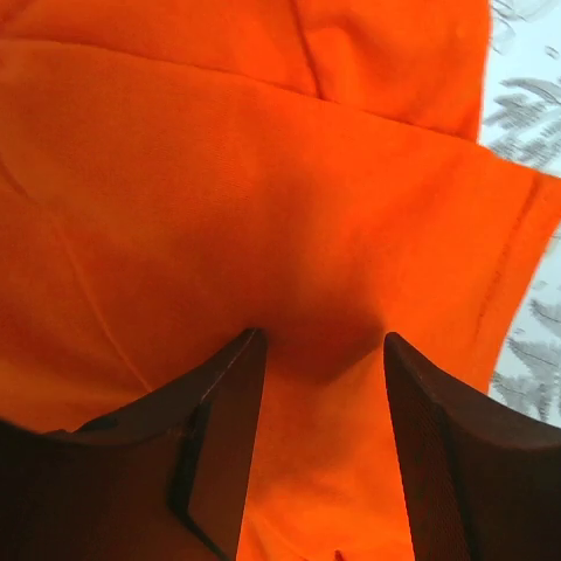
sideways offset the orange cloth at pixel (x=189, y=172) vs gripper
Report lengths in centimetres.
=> Should be 4 centimetres to the left.
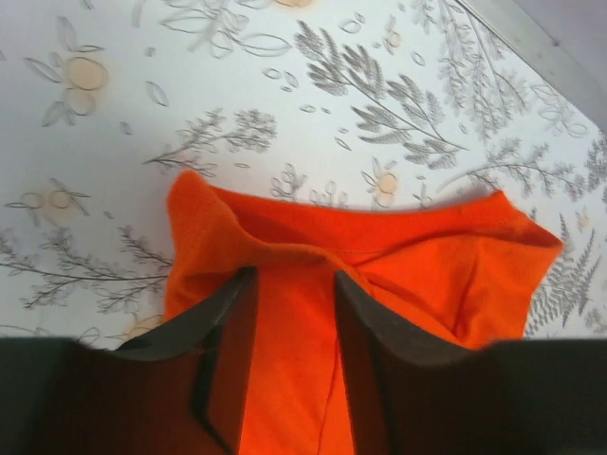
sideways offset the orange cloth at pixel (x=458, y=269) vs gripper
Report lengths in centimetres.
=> Should be 9 centimetres to the right.
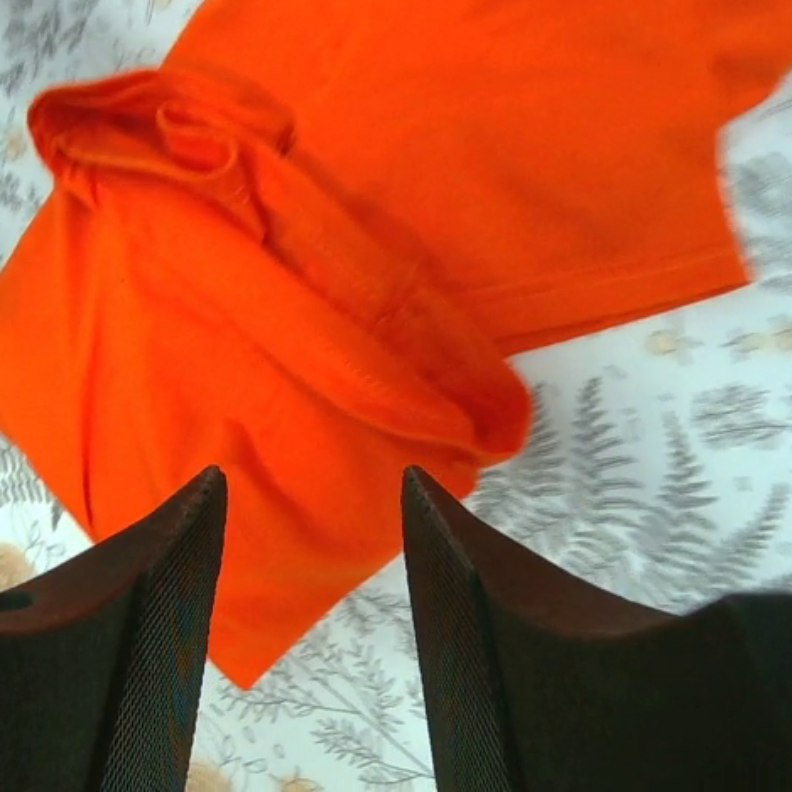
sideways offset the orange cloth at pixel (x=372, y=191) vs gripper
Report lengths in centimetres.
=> Should be 2 centimetres to the right.
